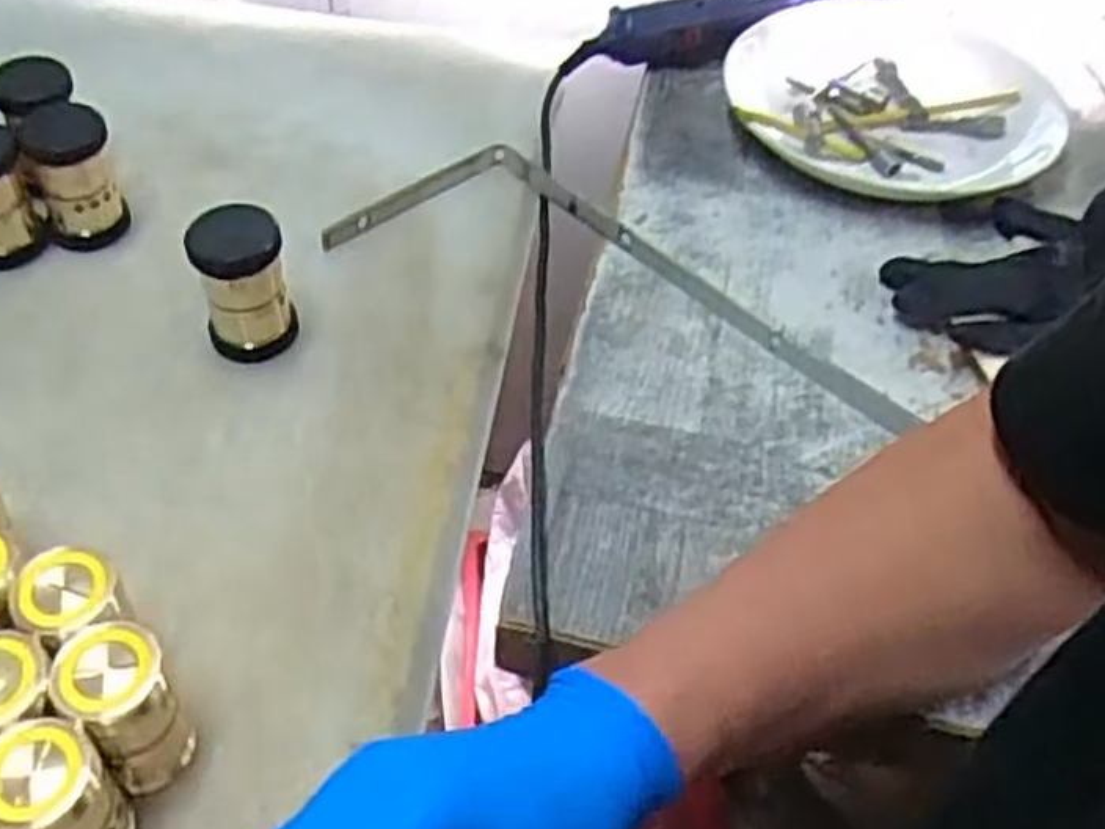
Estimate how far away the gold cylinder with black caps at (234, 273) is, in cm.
55.0
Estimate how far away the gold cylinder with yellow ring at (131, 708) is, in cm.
41.0
